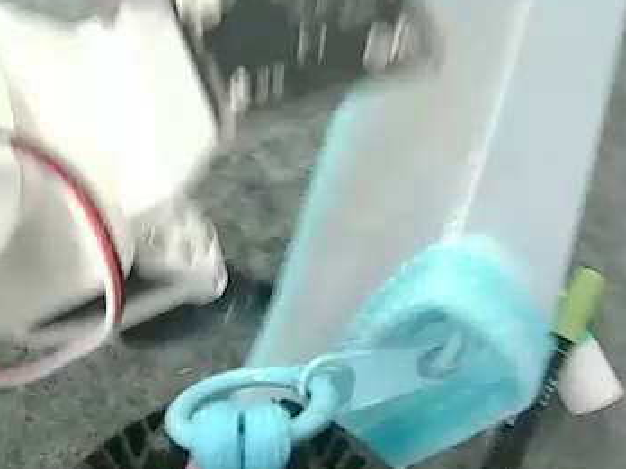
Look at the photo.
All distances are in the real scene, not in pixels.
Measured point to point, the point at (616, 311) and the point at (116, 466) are 245 mm apart.
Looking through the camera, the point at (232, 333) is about 277 mm away.
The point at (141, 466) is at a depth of 109 mm.
